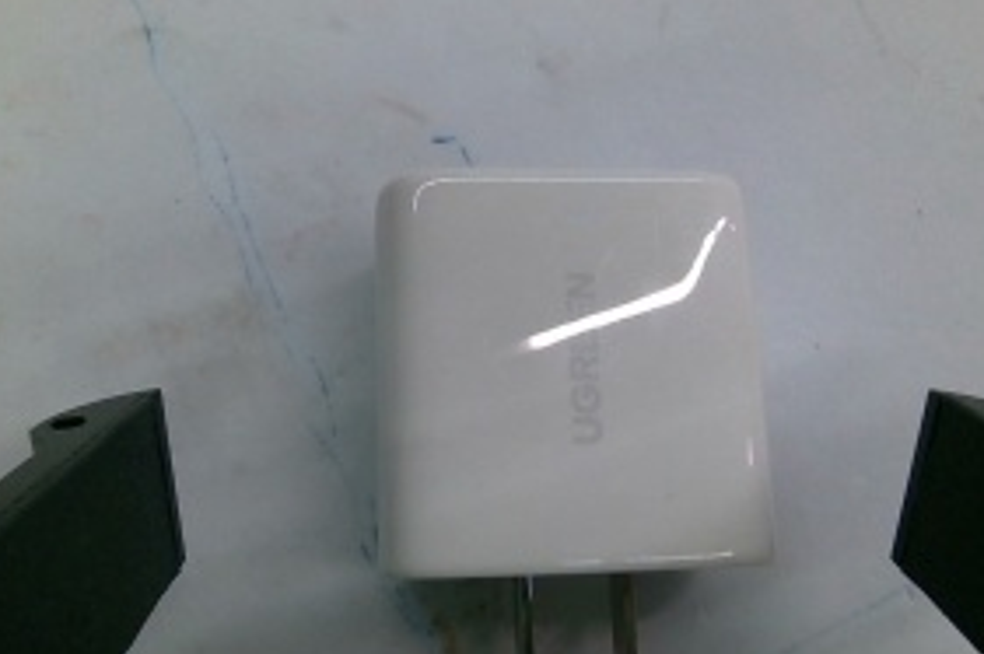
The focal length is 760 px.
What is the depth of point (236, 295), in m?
0.114
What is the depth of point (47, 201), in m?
0.114
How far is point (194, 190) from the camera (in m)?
0.116
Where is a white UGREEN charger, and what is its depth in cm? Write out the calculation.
Location: (576, 459)
Endpoints: (379, 435), (765, 435)
Size in the image = 765 - 379 = 386 px
Physical size ~ 4.4 cm
Distance = focal length * physical size / size in the image = 760 * 4.4 / 386 = 8.7 cm
